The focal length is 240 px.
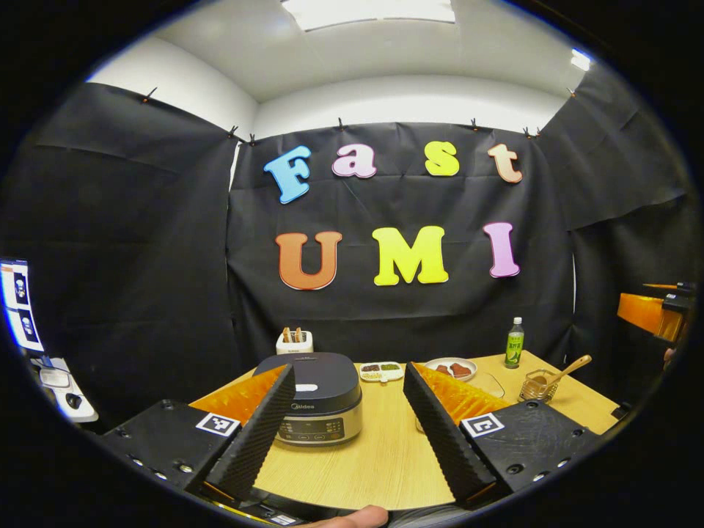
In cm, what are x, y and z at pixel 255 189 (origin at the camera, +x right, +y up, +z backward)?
(-52.9, 46.2, -114.5)

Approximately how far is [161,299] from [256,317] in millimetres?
481

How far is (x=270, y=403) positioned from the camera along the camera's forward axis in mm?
92

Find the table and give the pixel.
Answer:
(367,469)

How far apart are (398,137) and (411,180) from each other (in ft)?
1.062

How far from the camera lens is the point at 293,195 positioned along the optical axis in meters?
1.131

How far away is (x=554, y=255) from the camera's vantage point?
2.965 feet

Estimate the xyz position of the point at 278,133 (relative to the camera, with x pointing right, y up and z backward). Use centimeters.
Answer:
(-46.2, 91.4, -118.8)

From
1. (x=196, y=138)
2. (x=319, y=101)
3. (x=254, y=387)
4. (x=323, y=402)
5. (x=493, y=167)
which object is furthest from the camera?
(x=319, y=101)

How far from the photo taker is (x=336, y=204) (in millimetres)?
1118

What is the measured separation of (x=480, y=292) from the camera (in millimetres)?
987

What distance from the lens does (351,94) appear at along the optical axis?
1642 millimetres

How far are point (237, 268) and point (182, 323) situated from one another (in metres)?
0.419

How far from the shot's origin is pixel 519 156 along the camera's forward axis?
3.285 feet

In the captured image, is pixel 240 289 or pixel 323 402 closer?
pixel 323 402

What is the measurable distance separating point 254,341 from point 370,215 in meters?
0.921

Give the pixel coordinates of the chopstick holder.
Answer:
[537, 386]

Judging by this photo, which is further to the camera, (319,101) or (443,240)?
(319,101)

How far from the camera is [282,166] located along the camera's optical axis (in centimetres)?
114.6
